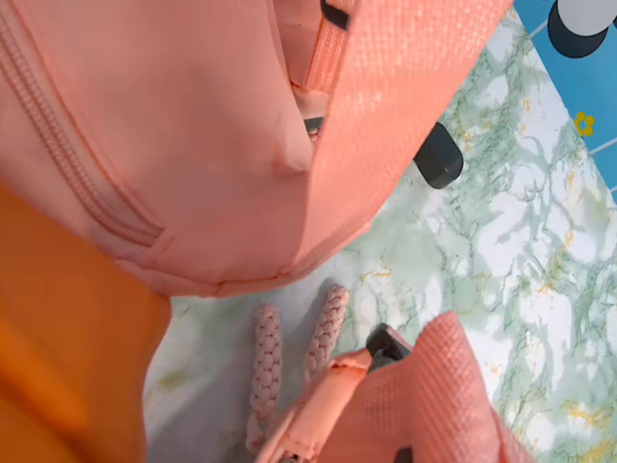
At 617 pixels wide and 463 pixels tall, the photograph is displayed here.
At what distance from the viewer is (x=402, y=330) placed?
1.011 feet

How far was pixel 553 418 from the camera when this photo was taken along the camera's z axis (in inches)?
13.47

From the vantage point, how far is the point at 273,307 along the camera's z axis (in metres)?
0.27

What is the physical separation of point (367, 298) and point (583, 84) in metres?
0.44

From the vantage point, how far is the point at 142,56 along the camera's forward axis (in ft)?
0.55

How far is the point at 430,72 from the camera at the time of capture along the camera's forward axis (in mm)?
92

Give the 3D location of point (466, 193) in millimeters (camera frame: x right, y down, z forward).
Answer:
(145, -33, 370)

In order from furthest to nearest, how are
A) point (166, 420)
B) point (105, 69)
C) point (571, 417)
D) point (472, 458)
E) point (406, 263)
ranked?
1. point (571, 417)
2. point (406, 263)
3. point (166, 420)
4. point (105, 69)
5. point (472, 458)

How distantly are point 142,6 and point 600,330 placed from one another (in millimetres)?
461

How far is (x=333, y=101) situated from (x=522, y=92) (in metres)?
0.44

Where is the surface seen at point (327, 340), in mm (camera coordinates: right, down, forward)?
(15, 63, 275)

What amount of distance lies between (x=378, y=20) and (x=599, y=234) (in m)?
0.49

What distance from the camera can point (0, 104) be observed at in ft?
0.51

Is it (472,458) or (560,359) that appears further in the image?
(560,359)

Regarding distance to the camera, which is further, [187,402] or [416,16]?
[187,402]

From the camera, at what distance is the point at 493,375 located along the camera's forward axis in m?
0.33

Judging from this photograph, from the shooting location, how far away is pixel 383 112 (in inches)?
3.93

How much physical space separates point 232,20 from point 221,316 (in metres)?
0.15

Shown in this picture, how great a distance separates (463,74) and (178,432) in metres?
0.22

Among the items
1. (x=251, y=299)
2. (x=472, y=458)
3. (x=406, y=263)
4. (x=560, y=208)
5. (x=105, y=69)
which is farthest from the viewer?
(x=560, y=208)

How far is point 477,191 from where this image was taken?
1.237ft

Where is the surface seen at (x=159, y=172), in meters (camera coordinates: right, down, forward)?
(-0.052, -0.021, 0.176)

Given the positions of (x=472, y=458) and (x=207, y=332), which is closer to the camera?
(x=472, y=458)
